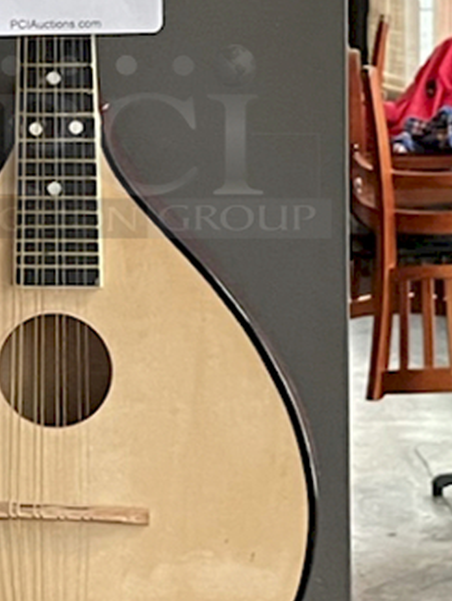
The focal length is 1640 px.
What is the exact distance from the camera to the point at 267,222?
4.67ft

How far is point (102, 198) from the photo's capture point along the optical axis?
1278mm

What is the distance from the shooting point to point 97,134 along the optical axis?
4.17 ft

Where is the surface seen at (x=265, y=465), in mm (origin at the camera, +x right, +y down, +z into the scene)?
(31, 130, 1321)

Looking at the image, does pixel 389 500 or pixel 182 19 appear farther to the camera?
pixel 389 500

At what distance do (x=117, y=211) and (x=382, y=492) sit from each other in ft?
10.1

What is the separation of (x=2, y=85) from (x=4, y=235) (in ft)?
0.58

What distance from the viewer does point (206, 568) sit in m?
1.33

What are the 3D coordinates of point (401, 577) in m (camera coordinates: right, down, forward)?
(0.38, 0.60, 3.69)

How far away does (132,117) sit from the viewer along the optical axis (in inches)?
55.7

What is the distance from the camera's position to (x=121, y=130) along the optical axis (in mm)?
1415

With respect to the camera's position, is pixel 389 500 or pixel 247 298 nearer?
pixel 247 298

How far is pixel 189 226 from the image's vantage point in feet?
4.68

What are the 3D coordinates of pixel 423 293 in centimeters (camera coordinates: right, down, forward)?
(53, -2, 447)

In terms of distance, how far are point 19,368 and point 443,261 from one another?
3186mm

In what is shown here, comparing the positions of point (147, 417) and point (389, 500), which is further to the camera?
point (389, 500)

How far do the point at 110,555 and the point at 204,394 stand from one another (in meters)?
0.15

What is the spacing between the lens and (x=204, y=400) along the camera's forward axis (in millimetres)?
1312

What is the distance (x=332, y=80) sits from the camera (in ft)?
4.60

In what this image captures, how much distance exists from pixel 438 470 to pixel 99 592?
3176 mm

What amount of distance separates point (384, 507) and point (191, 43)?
9.48 feet
